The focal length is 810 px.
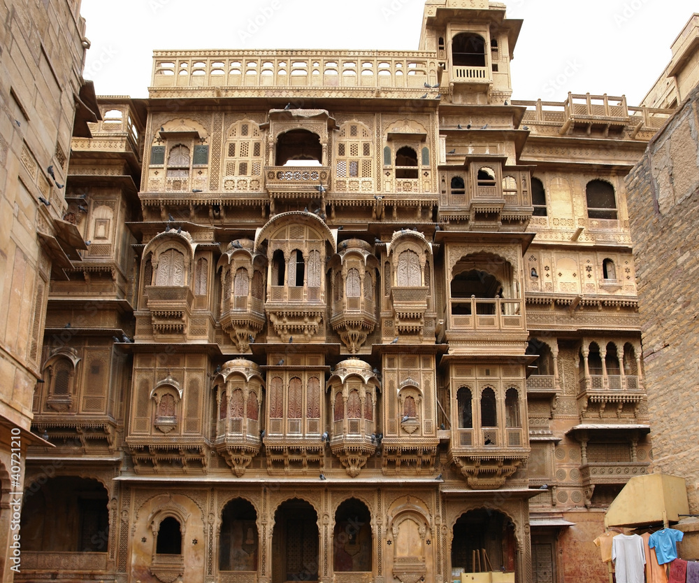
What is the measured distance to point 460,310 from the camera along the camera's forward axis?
90.1 feet

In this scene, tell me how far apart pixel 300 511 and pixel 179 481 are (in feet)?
14.0

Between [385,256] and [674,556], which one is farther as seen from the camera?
[385,256]

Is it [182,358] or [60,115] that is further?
[182,358]

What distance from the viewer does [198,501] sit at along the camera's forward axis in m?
22.8

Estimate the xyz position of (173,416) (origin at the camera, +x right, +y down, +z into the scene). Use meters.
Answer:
(-5.00, 3.56, 23.12)

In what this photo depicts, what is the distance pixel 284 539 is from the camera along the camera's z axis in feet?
80.8

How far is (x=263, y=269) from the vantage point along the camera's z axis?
24828 millimetres

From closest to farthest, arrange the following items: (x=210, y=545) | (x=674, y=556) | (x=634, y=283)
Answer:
(x=674, y=556) → (x=210, y=545) → (x=634, y=283)

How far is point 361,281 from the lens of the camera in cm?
2403

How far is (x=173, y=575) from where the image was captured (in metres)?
22.0

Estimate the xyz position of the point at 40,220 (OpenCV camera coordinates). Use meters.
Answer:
(-6.44, -1.47, 16.92)

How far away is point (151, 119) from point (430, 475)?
14.2m

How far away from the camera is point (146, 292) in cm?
2389

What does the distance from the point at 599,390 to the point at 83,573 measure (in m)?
16.3

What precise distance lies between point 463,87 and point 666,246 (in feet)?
47.9

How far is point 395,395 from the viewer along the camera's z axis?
76.6 feet

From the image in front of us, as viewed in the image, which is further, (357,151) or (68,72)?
(357,151)

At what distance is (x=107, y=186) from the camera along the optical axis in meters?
25.2

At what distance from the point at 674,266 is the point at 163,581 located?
15.4 m

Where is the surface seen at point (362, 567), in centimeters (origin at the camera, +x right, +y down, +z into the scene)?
(38, 819, 2417)

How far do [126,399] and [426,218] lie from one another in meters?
10.6

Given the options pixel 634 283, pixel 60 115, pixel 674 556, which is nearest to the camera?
pixel 674 556
